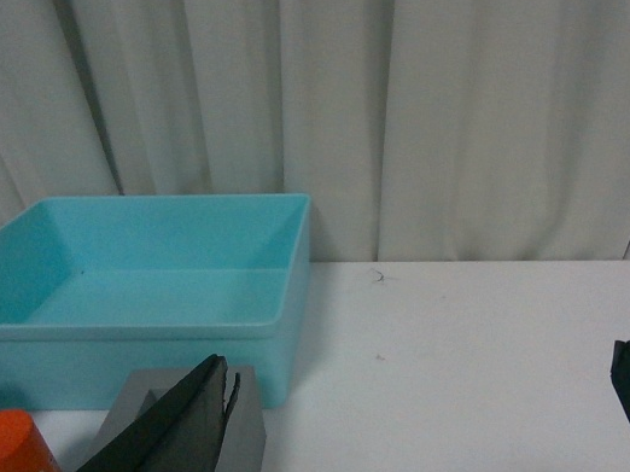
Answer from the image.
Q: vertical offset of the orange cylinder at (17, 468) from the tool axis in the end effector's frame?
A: Move 0.196 m down.
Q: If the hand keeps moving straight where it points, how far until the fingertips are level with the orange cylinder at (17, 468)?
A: The orange cylinder at (17, 468) is 0.112 m ahead.
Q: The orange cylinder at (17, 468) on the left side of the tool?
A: Yes
